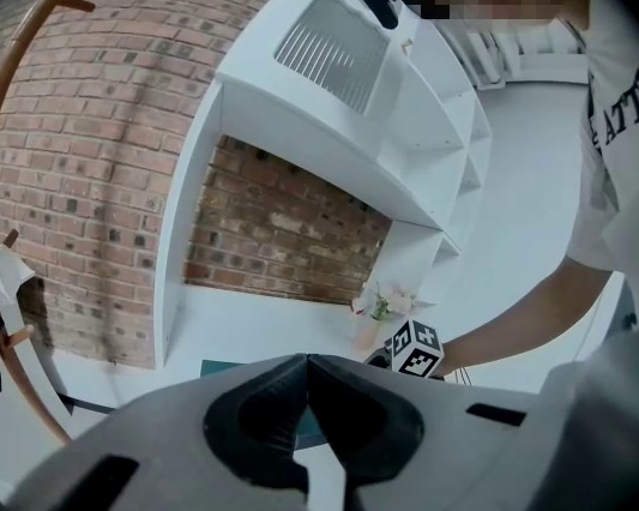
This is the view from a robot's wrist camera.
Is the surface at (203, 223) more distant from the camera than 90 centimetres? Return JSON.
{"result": false}
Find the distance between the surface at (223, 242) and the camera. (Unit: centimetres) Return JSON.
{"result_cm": 53.0}
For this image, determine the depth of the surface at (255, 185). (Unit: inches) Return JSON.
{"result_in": 20.7}
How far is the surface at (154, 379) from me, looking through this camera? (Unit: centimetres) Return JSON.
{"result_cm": 21.6}
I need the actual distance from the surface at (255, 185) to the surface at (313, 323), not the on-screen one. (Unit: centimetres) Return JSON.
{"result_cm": 52.1}
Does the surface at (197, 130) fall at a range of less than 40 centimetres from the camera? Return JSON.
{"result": true}
